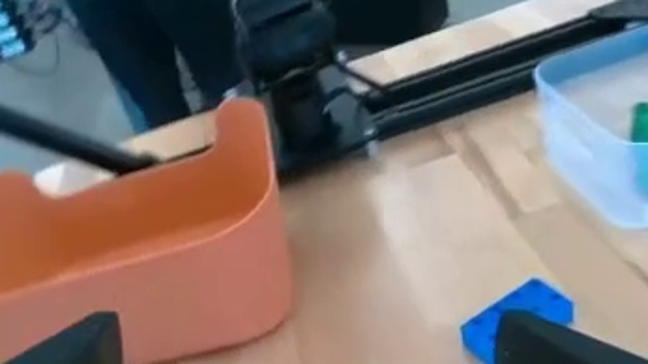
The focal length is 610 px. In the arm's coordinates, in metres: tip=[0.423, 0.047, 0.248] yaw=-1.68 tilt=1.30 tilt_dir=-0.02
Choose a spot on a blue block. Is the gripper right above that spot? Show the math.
Blue block: at (536, 297)
Where the gripper would land: below the picture
Gap right in the picture ≈ 0.101 m
Gap up in the picture ≈ 0.207 m
Picture right, in the arm's axes = (cos(yaw), sin(yaw)) = (cos(-1.68), sin(-1.68)) = (-0.109, -0.994)
Picture up, in the arm's axes = (-sin(yaw), cos(yaw)) = (0.994, -0.109)
Move = gap right · picture right + gap up · picture up = 0.101 · (-0.109, -0.994) + 0.207 · (0.994, -0.109) = (0.195, -0.123) m
New position = tip + move = (0.423, 0.047) + (0.195, -0.123) = (0.618, -0.076) m
Length of the move = √(0.195² + (-0.123)²) = 0.231 m
Lined up (within 0.02 m)? 0.231 ≥ 0.02, so no
